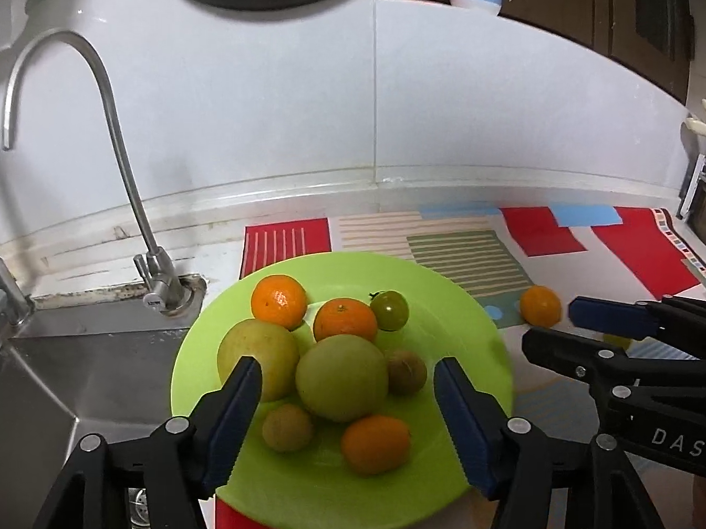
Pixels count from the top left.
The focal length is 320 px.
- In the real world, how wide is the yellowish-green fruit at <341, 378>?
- About 1.9 inches.
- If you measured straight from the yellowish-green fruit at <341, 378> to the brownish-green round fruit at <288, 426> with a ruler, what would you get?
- About 1.5 inches, straight-line.
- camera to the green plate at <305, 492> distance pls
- The green plate at <305, 492> sits about 5.4 inches away.
